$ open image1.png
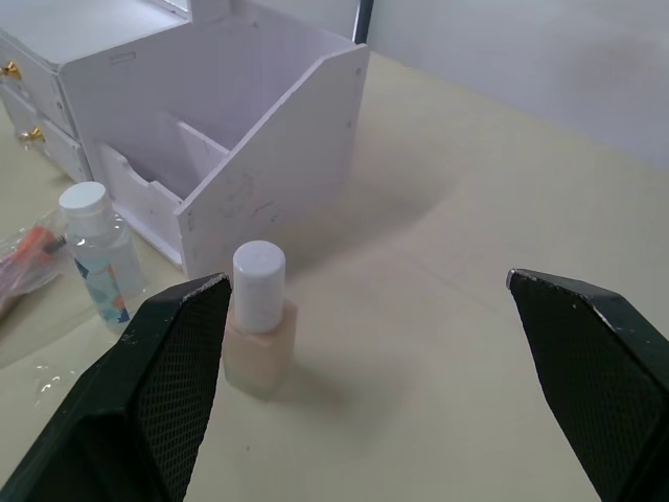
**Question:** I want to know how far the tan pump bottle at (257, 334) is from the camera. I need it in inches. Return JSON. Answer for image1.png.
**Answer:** {"estimate_in": 8.1}

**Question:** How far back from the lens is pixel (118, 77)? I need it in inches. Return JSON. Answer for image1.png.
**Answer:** {"estimate_in": 11.5}

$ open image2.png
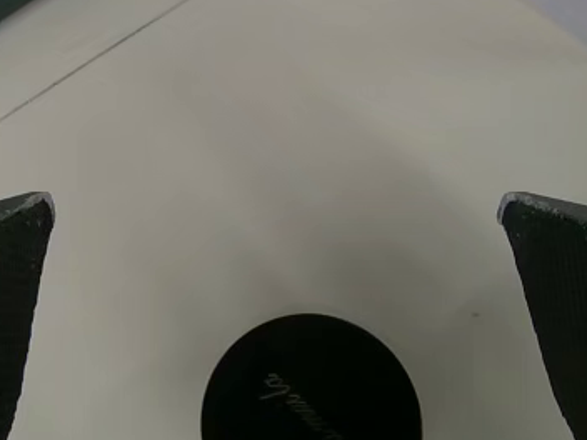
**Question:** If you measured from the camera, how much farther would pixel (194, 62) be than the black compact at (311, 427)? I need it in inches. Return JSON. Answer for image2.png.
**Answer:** {"estimate_in": 3.4}

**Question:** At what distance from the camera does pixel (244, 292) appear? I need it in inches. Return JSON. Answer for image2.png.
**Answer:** {"estimate_in": 7.7}

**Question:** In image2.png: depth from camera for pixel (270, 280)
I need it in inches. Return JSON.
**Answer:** {"estimate_in": 7.8}

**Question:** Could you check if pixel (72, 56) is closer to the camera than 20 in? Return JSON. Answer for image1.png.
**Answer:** {"estimate": true}

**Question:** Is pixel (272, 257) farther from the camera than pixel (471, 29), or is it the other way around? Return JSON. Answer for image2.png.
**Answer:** {"estimate": "pixel (471, 29)"}

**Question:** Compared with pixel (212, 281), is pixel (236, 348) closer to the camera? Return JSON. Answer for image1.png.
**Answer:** {"estimate": false}

